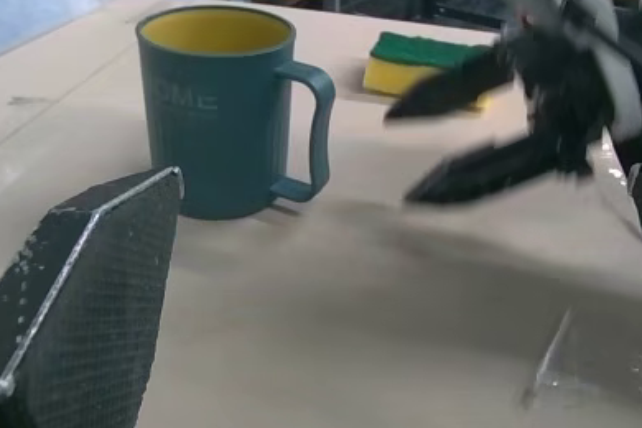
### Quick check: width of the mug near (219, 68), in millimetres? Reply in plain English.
For the mug near (219, 68), the width is 92 millimetres.

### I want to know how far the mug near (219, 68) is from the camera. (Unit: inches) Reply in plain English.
The mug near (219, 68) appears at a camera distance of 11.7 inches.

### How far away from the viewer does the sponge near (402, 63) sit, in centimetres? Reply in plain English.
The range from the camera to the sponge near (402, 63) is 47.5 centimetres.

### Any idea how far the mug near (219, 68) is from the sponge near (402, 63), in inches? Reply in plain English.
The mug near (219, 68) and the sponge near (402, 63) sit about 8.1 inches from each other.

